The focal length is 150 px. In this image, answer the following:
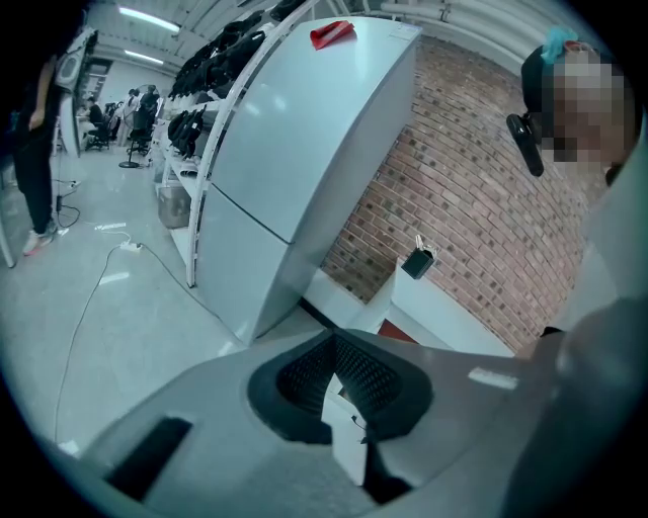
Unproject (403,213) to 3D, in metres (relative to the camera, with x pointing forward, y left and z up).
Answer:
(0.834, -0.435, 0.241)

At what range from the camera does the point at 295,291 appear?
854 mm

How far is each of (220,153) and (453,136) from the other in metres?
1.224

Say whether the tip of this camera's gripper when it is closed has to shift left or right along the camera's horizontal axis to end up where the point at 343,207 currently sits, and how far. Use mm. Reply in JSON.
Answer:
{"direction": "right", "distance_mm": 59}

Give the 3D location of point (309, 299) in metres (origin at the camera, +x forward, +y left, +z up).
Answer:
(1.152, 0.155, -0.351)

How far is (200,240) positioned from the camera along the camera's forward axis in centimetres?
64.1

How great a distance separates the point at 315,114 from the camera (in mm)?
329

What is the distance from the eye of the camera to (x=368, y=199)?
901 millimetres

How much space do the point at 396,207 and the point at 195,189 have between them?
106.1cm

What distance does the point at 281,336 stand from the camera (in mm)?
877

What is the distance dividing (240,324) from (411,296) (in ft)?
2.412

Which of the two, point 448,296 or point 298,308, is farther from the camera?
point 298,308

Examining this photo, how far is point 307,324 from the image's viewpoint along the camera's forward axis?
1061 millimetres

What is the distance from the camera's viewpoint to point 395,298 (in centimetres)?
36.3

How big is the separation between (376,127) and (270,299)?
0.742 metres

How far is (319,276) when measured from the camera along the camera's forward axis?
1.092 metres

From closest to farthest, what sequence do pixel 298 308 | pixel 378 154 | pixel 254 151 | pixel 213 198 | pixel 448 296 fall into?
pixel 254 151
pixel 213 198
pixel 378 154
pixel 448 296
pixel 298 308

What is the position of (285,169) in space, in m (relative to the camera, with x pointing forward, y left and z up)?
(0.393, 0.126, 0.243)

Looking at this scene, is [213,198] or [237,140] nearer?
[237,140]

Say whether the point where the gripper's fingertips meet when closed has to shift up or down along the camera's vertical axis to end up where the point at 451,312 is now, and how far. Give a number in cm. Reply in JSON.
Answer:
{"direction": "down", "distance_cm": 19.6}

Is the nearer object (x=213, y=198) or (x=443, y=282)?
(x=213, y=198)

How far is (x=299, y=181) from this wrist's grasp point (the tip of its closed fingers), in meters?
0.384

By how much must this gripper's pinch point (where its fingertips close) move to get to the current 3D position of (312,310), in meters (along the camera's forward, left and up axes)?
(1.030, 0.140, -0.376)

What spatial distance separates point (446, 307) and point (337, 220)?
0.644 m

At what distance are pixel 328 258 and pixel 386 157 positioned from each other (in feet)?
2.500

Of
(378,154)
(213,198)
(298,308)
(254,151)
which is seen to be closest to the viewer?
(254,151)

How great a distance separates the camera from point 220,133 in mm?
459
